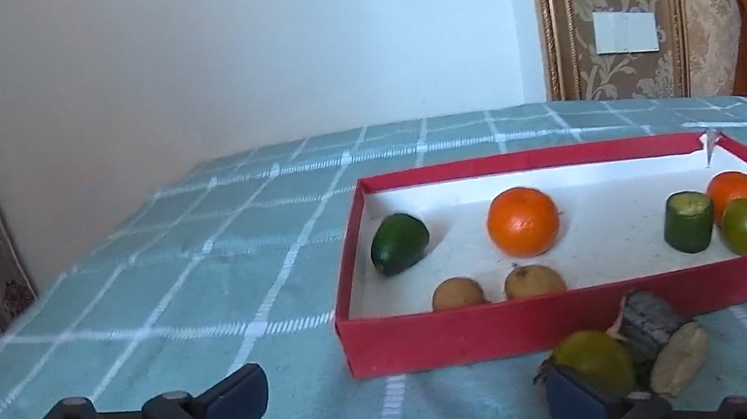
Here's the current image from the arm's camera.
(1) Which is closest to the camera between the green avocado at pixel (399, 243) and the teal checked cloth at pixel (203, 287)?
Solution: green avocado
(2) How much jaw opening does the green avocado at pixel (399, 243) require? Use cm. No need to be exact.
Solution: 3
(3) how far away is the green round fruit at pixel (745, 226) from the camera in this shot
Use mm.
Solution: 217
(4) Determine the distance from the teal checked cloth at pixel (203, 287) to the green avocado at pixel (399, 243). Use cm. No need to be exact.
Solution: 15
